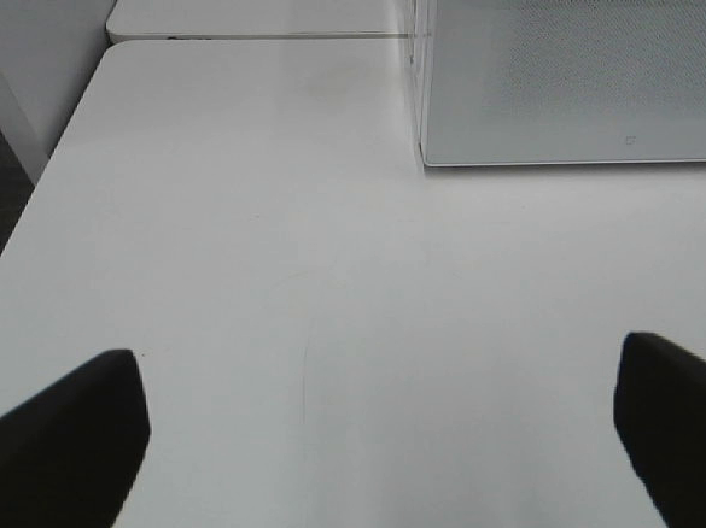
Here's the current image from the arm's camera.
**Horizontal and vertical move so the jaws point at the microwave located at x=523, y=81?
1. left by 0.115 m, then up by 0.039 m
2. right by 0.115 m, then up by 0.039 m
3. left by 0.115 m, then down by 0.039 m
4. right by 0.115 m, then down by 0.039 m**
2.

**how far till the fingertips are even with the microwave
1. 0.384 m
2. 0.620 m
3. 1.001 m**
1.

